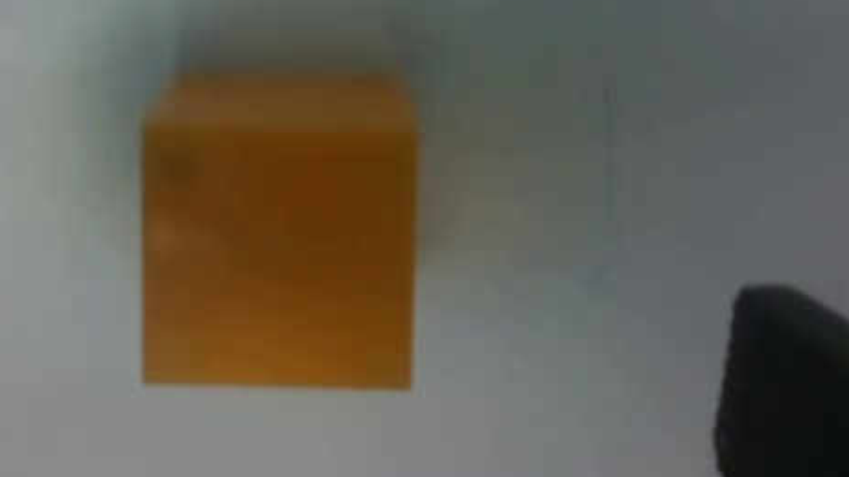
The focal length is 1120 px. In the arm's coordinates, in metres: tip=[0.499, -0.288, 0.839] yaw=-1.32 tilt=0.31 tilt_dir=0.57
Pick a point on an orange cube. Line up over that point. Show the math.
Orange cube: at (280, 229)
Going straight down, the gripper lands at: (302, 256)
Offset right in the image ~ -0.003 m
Offset up in the image ~ 0.004 m
Image right, in the arm's axes = (cos(yaw), sin(yaw)) = (cos(-1.32), sin(-1.32)) = (0.248, -0.969)
Image up, in the arm's axes = (-sin(yaw), cos(yaw)) = (0.969, 0.248)
Move = offset right * image right + offset up * image up = -0.003 * (0.248, -0.969) + 0.004 * (0.969, 0.248) = (0.003, 0.004) m
Goal = tip + move = (0.499, -0.288) + (0.003, 0.004) = (0.502, -0.284) m
Length of the move = sqrt(0.003**2 + 0.004**2) = 0.005 m
Lined up before moving (within 0.02 m)? 0.005 < 0.02, so yes
